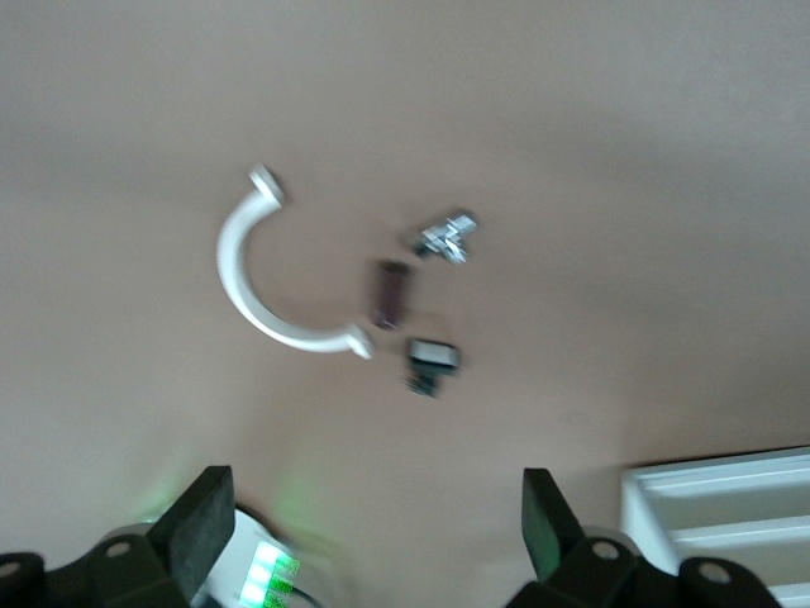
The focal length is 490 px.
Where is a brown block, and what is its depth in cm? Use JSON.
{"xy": [390, 291], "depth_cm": 46.4}
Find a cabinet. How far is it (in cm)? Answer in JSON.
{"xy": [723, 508], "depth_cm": 58.5}
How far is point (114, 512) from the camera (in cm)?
65.5
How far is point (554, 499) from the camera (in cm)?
12.7
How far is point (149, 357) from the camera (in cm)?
53.3
